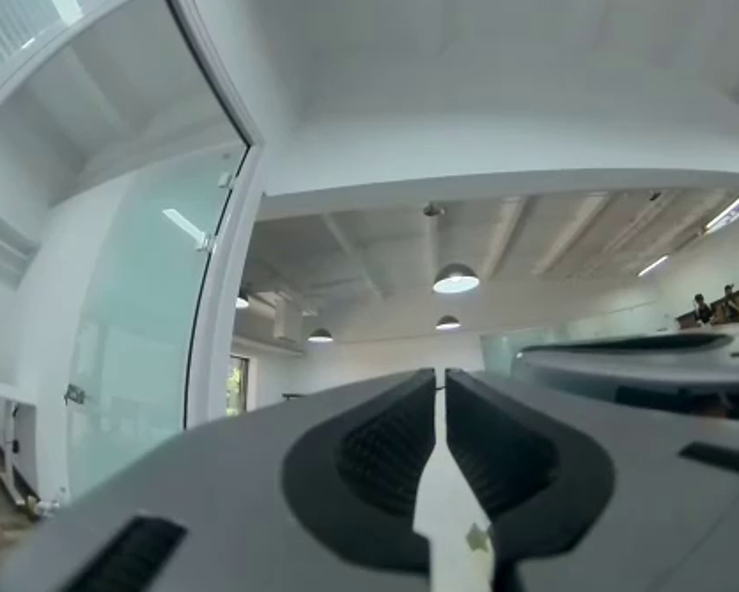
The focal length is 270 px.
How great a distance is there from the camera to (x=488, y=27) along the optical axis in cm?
132.2

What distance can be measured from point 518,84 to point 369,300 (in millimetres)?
5119

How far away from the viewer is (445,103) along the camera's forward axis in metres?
1.36

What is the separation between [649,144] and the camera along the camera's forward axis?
2.983ft

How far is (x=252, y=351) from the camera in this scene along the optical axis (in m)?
5.23

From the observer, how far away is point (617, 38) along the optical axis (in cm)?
99.2

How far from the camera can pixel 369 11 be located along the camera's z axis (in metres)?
1.35

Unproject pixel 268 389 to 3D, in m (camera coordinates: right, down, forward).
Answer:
(-2.051, 1.879, 5.536)

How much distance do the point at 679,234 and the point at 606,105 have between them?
531.7 cm

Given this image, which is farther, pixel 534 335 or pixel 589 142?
pixel 534 335

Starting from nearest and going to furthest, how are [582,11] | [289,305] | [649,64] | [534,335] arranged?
[582,11], [649,64], [289,305], [534,335]

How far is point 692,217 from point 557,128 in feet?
17.66

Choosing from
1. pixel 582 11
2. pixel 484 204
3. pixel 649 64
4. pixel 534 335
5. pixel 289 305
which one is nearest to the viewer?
pixel 582 11

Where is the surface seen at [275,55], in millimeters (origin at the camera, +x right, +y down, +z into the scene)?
(-656, -1345, 1216)

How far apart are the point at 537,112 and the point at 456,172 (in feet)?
2.65

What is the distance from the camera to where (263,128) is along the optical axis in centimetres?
123.8

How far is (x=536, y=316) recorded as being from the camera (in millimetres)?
5078

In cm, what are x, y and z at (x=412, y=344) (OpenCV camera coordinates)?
(86.0, 104.0, 567.2)

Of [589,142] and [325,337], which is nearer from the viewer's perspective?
[589,142]

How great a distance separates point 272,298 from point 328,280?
4.853 feet

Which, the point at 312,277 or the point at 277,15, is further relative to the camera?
the point at 312,277

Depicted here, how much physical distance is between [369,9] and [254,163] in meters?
1.53

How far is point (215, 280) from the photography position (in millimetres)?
1059
